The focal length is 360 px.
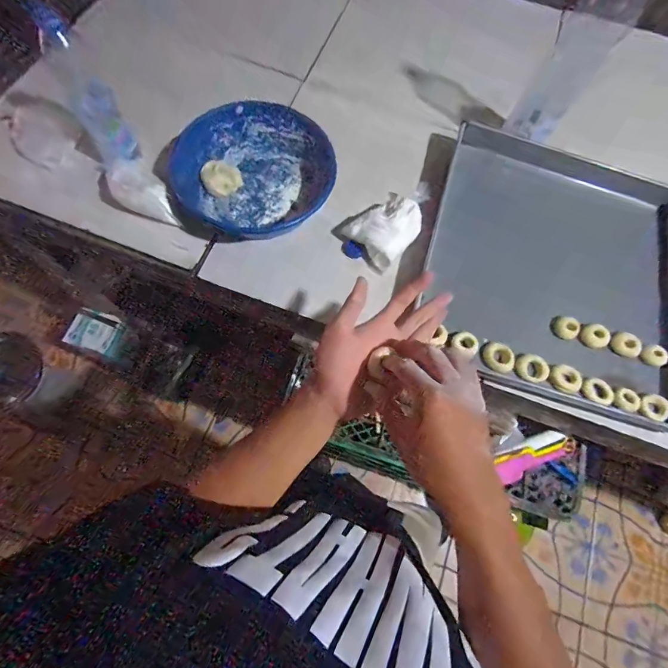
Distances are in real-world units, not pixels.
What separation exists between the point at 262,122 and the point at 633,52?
36.90 inches

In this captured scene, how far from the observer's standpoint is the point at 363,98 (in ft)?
2.498

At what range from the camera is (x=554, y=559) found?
4.491 ft

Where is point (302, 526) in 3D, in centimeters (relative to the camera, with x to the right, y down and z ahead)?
(-3.2, 19.7, 37.4)

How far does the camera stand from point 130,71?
1.819 ft

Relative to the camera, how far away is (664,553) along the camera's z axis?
4.650ft

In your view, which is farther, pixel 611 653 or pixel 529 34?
pixel 611 653

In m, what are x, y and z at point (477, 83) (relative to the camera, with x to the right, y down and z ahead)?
(0.274, -0.480, 0.697)

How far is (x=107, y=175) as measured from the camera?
61.9 centimetres

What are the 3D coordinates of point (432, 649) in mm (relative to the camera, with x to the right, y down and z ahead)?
(69, 223, 257)

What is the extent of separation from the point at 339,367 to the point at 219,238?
1.258 feet

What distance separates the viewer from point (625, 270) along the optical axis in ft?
2.221

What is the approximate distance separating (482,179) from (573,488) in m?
0.638

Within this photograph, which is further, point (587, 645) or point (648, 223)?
point (587, 645)

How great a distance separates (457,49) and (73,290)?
0.795 meters

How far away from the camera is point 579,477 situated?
0.713 metres

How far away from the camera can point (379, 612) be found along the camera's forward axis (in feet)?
0.914

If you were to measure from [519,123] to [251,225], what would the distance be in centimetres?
53.9

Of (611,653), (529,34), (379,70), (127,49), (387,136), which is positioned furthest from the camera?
(611,653)

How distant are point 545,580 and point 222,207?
1658 mm

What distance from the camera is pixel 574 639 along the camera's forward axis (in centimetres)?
132.0

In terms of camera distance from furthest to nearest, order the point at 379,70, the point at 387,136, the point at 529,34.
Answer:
the point at 387,136 > the point at 379,70 > the point at 529,34

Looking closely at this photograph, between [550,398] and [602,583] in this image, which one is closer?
[550,398]
